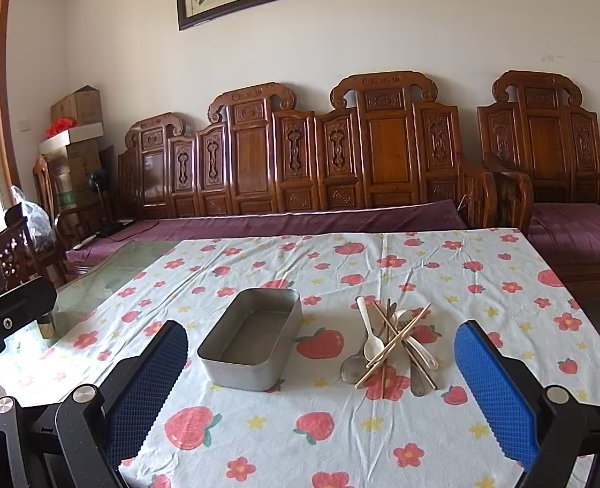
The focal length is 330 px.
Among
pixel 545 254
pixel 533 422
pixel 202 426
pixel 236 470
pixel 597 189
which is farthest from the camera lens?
pixel 597 189

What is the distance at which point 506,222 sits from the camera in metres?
1.02

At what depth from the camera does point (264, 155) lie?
167.4 centimetres

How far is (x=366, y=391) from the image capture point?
0.42 m

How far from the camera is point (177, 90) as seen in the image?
1.77 meters

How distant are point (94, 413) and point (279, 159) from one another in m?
1.66

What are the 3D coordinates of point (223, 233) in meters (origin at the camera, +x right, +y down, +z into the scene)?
(-0.354, -0.048, 1.499)

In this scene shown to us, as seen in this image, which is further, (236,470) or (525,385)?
(236,470)

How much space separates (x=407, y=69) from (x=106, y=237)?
6.150ft

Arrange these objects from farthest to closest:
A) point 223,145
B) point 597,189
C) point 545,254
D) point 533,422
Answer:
point 223,145 → point 597,189 → point 545,254 → point 533,422

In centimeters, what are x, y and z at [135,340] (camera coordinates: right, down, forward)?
(-33.8, 19.9, 59.7)

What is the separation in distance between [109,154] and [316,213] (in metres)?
1.67

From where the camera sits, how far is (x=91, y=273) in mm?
965

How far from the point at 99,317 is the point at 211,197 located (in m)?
1.21

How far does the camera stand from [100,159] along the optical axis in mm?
2127

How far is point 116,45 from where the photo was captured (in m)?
1.76

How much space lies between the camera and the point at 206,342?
496 millimetres

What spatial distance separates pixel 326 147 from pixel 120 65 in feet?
5.28

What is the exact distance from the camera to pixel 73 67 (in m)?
1.93

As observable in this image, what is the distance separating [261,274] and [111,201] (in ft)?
5.58

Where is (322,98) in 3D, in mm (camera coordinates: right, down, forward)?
(108, -737, 1563)

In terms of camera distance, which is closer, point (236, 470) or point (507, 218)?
point (236, 470)

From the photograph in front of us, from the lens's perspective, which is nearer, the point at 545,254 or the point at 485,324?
the point at 485,324
